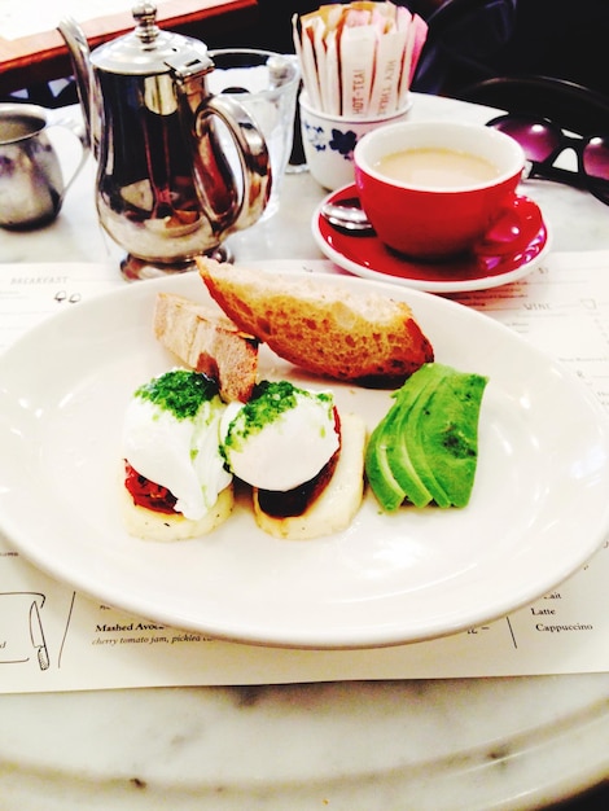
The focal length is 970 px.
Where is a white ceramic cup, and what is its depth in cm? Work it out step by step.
Position in the image: (336, 141)
Edge pixels: (306, 161), (408, 97)
Span in the image = √((408 - 306)² + (161 - 97)²) = 120 px
Actual span ≈ 8.3 cm
Distance from the camera = focal length × actual span / span in the image = 970 × 8.3 / 120 = 67.1 cm
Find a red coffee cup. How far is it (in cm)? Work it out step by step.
Position in the image: (437, 184)
Edge pixels: (358, 191), (521, 175)
Span in the image = √((521 - 358)² + (191 - 175)²) = 164 px
Actual span ≈ 10.0 cm
Distance from the camera = focal length × actual span / span in the image = 970 × 10.0 / 164 = 59.1 cm
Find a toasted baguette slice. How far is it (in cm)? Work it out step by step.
Position in the image: (321, 323)
Edge pixels: (200, 271), (430, 359)
Span in the image = √((430 - 200)² + (359 - 271)²) = 246 px
Actual span ≈ 13.2 cm
Distance from the camera = focal length × actual span / span in the image = 970 × 13.2 / 246 = 52.0 cm
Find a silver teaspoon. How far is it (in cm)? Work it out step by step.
Position in the image: (347, 218)
Edge pixels: (321, 206), (373, 229)
Span in the image = √((373 - 321)² + (229 - 206)²) = 57 px
Actual span ≈ 3.7 cm
Distance from the camera = focal length × actual span / span in the image = 970 × 3.7 / 57 = 63.0 cm
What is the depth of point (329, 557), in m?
0.436
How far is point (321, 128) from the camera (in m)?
0.657
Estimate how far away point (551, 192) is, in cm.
69.0
